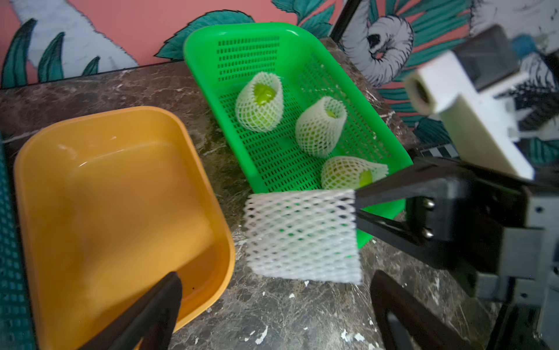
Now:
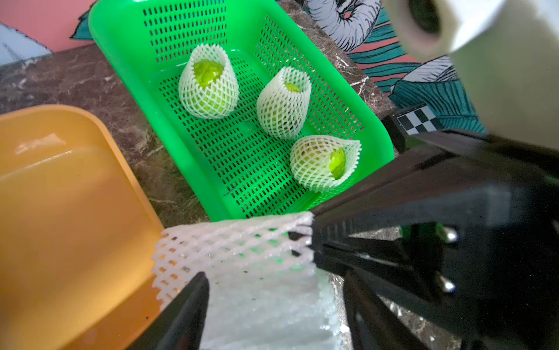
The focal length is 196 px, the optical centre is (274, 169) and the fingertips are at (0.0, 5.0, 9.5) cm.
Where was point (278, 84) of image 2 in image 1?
[319, 109]
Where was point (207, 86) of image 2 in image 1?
[262, 105]
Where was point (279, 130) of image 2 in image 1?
[314, 148]
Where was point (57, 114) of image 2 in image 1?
[151, 114]
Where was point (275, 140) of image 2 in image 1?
[308, 157]
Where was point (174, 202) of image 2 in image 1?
[221, 196]
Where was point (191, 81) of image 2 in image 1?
[250, 99]
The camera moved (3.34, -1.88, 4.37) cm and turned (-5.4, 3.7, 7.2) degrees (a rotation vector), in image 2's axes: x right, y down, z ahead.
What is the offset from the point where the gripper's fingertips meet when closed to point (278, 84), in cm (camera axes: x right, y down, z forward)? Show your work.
Match in image 1: (319, 109)
Lens distortion: small
With the camera's turn undone = (319, 109) rotated by (5.4, -3.7, -7.2) degrees = (298, 84)
Disparity in x = 298 - 278 = 20 px
Pixels from centre = 298 - 274 = 24 px
Depth = (focal length * move right - pixels from centre * move ahead) / disparity = (196 * 3.34 - 24 * 4.37) / 20 = (654.64 - 104.88) / 20 = 549.76 / 20 = 27.5 cm
Right of the camera ≈ 0.6 cm
Down from the camera ≈ -11.2 cm
From the fingertips = (right, down, depth) - fingertips = (0.6, -11.2, 27.5) - (0.0, 5.0, 9.5) = (0.6, -16.2, 18.0) cm
If I closed now, would that point be between the fingertips? no
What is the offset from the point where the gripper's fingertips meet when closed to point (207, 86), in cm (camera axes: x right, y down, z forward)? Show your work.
Match in image 1: (262, 105)
Lens distortion: small
With the camera's turn undone = (262, 105) rotated by (5.4, -3.7, -7.2) degrees = (239, 86)
Disparity in x = 239 - 207 = 32 px
Pixels from centre = 239 - 274 = -35 px
Depth = (focal length * move right - pixels from centre * move ahead) / disparity = (196 * 3.34 - (-35) * 4.37) / 32 = (654.64 - (-152.95)) / 32 = 807.59 / 32 = 25.2 cm
Right of the camera ≈ -8.6 cm
Down from the camera ≈ -10.0 cm
From the fingertips = (right, down, depth) - fingertips = (-8.6, -10.0, 25.2) - (0.0, 5.0, 9.5) = (-8.6, -15.0, 15.7) cm
If I closed now, would that point be between the fingertips? no
